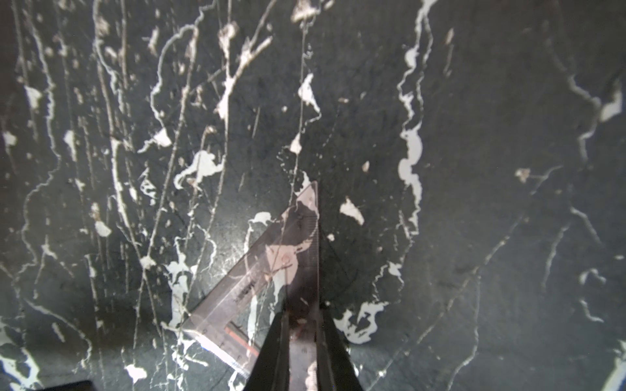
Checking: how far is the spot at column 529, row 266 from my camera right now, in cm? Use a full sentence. The distance from the camera to the spot at column 529, row 266 is 8.0cm.
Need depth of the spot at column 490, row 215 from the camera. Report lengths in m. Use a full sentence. In camera coordinates, the spot at column 490, row 215 has a depth of 0.077m.
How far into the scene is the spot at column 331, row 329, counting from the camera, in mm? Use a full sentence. In camera coordinates, the spot at column 331, row 329 has a depth of 80mm.
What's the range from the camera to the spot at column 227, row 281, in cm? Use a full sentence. The spot at column 227, row 281 has a depth from the camera of 8.8cm.
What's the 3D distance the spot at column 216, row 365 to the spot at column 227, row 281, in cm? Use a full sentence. Between the spot at column 216, row 365 and the spot at column 227, row 281, the distance is 4.1cm.
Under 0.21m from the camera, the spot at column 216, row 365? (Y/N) Y
